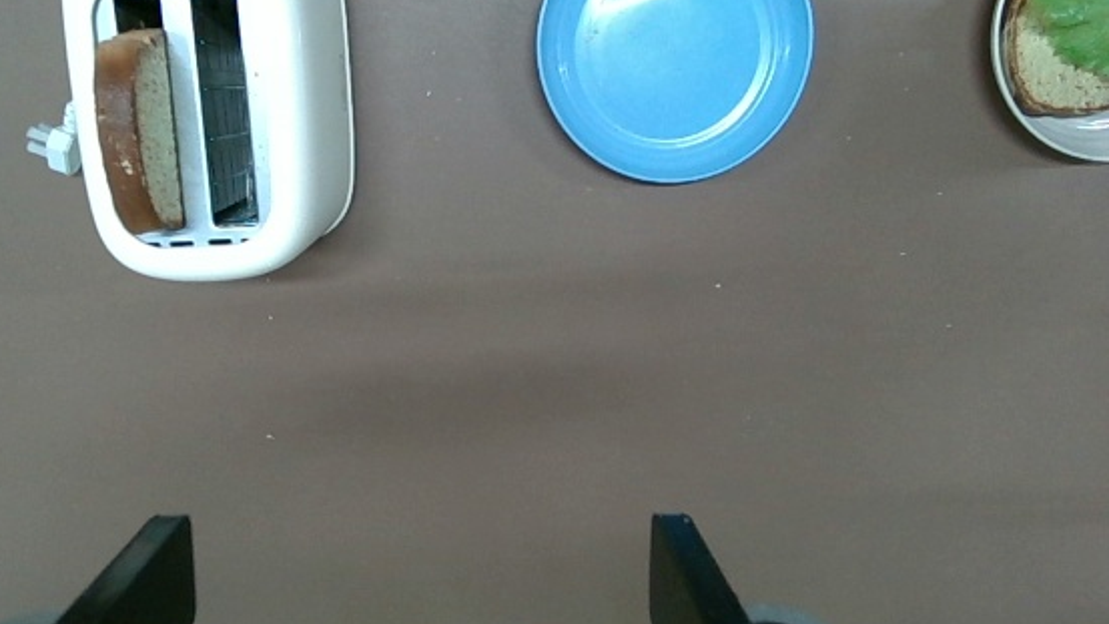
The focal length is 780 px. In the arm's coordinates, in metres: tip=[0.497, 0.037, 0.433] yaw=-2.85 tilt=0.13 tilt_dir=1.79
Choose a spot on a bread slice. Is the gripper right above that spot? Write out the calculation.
Bread slice: pixel (131, 69)
Where the gripper would land: (465, 194)
Gap right in the picture ≈ -0.156 m
Gap up in the picture ≈ 0.098 m
Picture right, in the arm's axes = (cos(yaw), sin(yaw)) = (cos(-2.85), sin(-2.85)) = (-0.958, -0.287)
Picture up, in the arm's axes = (-sin(yaw), cos(yaw)) = (0.287, -0.958)
Move = gap right × picture right + gap up × picture up = -0.156 × (-0.958, -0.287) + 0.098 × (0.287, -0.958) = (0.178, -0.049) m
New position = tip + move = (0.497, 0.037) + (0.178, -0.049) = (0.675, -0.012) m
Distance to move = √(0.178² + (-0.049)²) = 0.185 m
Lined up (within 0.02 m)? 0.185 ≥ 0.02, so no
